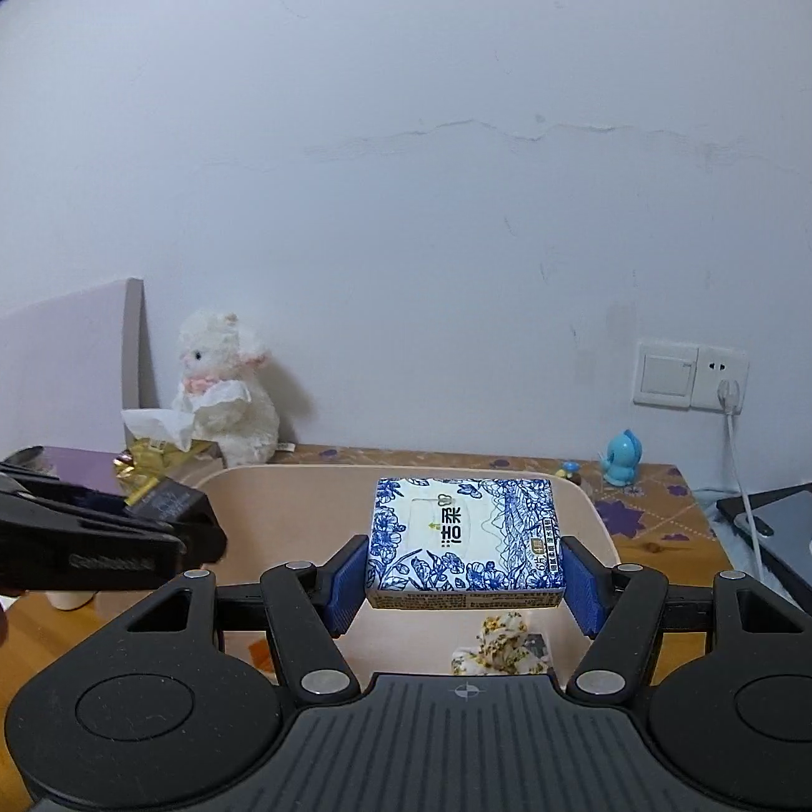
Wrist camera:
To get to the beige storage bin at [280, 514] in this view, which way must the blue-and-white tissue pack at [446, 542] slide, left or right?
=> Left
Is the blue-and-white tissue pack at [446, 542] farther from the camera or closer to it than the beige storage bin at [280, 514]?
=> Closer
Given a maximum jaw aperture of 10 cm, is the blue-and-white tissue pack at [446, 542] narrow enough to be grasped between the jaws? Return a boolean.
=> True
